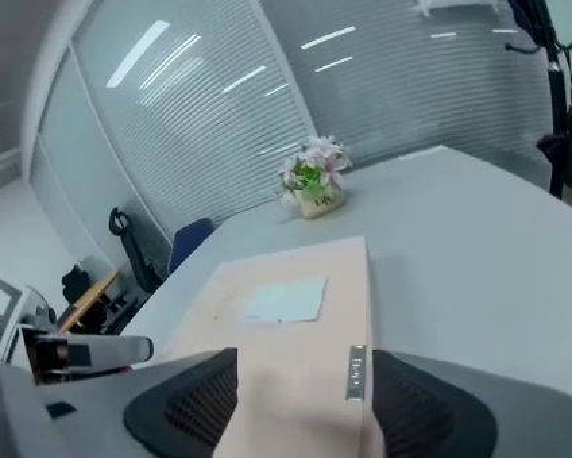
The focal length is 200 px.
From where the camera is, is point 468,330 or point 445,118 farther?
point 445,118

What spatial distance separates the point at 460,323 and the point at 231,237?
0.66m

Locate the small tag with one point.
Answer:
(355, 374)

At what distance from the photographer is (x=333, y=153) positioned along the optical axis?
1.267 ft

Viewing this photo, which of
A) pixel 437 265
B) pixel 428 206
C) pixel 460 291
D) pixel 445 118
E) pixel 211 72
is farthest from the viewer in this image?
pixel 211 72

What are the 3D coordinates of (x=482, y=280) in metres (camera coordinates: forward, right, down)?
(0.157, 0.209, 0.050)

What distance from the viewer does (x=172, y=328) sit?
359 millimetres

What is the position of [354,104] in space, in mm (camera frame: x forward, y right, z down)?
(659, 236, -452)

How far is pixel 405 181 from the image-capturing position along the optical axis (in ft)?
1.52

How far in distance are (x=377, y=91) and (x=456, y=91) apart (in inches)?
11.49

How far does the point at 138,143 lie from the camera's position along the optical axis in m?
0.96

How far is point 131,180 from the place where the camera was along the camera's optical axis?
3.558 ft

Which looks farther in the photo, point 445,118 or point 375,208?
point 445,118

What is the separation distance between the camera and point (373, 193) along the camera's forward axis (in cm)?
48.1

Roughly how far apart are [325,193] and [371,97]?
0.46 meters

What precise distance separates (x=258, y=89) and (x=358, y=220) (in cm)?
65.9

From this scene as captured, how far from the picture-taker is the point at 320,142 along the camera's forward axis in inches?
16.20

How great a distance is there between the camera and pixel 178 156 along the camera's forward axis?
938 mm
